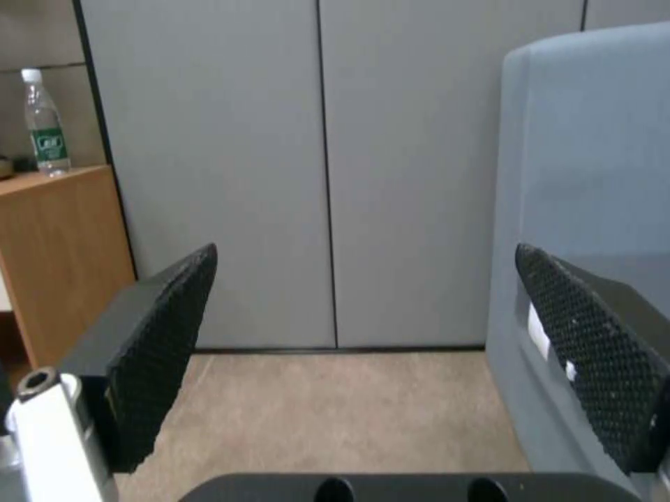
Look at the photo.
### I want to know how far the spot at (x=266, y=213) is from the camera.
About 88.8 cm.

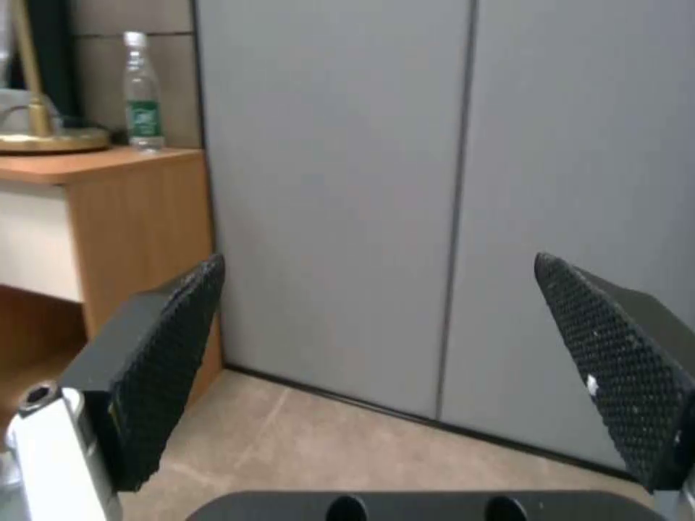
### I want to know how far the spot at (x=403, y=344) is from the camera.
About 78.6 cm.

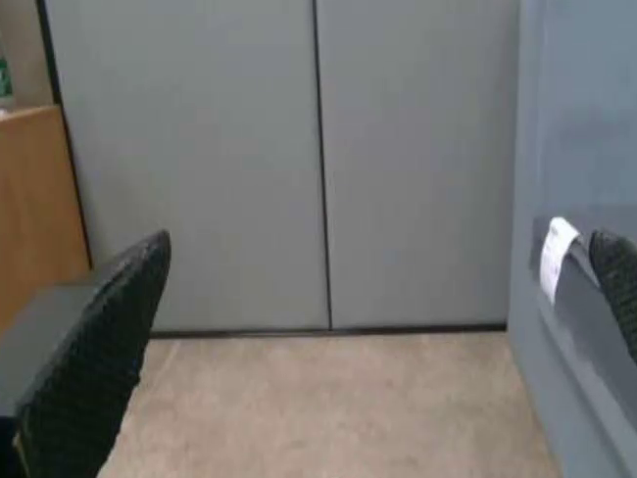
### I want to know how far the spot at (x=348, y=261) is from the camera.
About 110.0 cm.

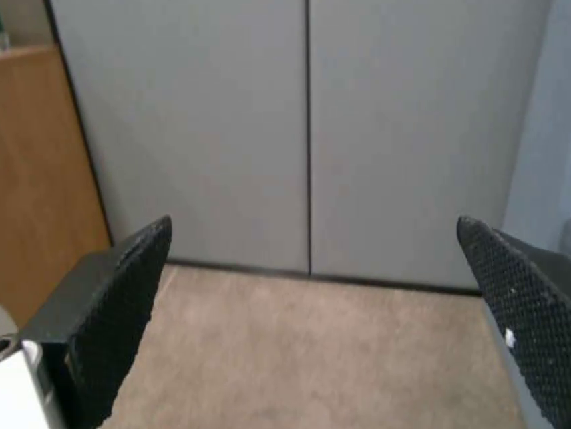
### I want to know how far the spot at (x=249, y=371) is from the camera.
About 62.5 cm.

